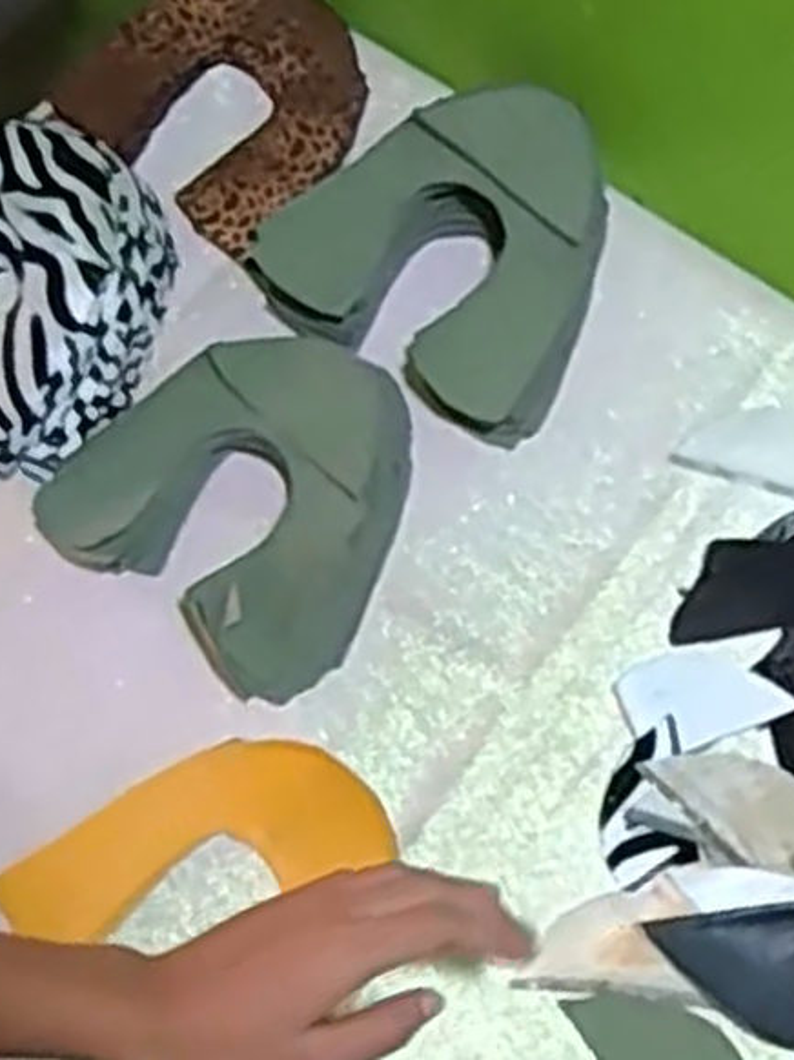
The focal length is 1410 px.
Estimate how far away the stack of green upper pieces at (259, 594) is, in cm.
71.9
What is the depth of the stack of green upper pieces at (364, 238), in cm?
74.7
